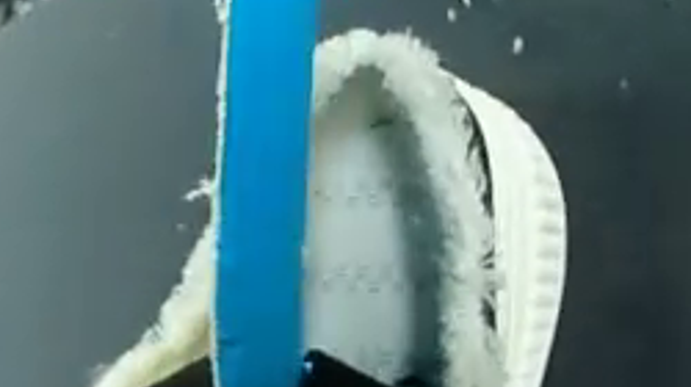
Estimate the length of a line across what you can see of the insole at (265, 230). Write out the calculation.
Physical span ≈ 1.3 cm
Edges: (217, 229), (303, 231)
Apparent span = √((303 − 217)² + (231 − 229)²) = 86 px
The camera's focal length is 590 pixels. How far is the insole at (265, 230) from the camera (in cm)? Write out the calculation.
Depth = focal length × physical span / apparent span = 590 × 1.3 / 86 = 8.9 cm
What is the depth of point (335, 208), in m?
0.146
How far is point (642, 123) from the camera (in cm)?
13.0
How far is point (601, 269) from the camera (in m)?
0.130
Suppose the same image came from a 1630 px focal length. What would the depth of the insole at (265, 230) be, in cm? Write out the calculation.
Depth = focal length × physical span / apparent span = 1630 × 1.3 / 86 = 24.6 cm
